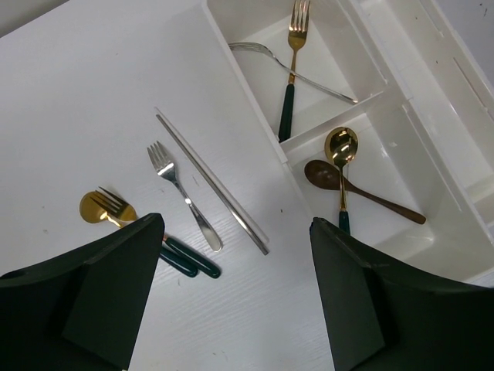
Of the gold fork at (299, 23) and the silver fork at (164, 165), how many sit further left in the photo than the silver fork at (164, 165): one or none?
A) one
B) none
B

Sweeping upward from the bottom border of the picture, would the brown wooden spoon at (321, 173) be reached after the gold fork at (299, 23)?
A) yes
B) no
B

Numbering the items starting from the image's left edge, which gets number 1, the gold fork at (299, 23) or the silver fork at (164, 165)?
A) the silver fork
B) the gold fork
A

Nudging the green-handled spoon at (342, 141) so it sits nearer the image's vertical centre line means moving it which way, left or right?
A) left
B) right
A

